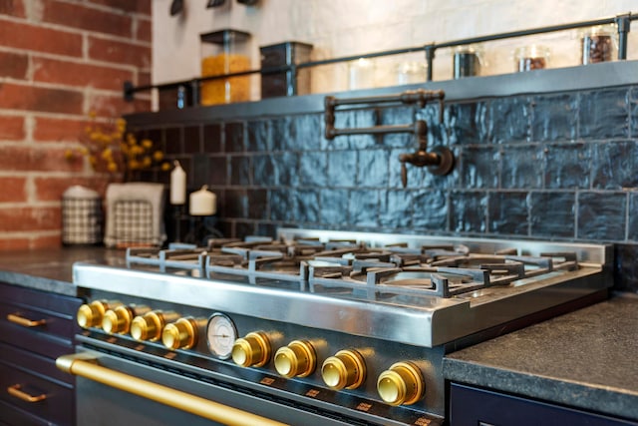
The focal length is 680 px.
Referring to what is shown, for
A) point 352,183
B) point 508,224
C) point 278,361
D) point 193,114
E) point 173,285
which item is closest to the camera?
point 278,361

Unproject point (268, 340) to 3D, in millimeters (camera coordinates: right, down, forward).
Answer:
(-93, 235, 1256)

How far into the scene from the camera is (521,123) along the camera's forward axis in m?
1.72

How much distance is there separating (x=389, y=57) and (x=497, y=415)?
1383 millimetres

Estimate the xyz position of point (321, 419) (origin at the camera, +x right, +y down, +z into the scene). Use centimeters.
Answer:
(0, 34, 114)

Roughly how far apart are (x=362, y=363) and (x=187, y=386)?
45 cm

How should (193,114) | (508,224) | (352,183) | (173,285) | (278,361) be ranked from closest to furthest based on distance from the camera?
(278,361)
(173,285)
(508,224)
(352,183)
(193,114)

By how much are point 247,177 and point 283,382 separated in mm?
1273

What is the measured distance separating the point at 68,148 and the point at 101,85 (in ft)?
1.00

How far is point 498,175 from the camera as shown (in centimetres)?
177

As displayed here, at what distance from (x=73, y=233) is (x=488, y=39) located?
1708 millimetres

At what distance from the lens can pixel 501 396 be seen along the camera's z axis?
3.11 ft

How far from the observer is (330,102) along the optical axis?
2.02m

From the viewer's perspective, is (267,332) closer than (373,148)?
Yes

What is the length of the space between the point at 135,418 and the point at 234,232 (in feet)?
3.45

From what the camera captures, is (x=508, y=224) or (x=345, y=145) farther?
(x=345, y=145)

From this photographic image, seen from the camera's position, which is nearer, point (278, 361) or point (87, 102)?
point (278, 361)

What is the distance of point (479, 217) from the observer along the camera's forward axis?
1.81 metres

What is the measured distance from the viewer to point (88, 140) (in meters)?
2.73

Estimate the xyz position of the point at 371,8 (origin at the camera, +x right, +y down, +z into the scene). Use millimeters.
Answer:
(166, -649, 2164)

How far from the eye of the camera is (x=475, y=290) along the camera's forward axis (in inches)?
46.9

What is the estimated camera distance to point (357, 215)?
82.0 inches

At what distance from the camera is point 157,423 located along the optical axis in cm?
143
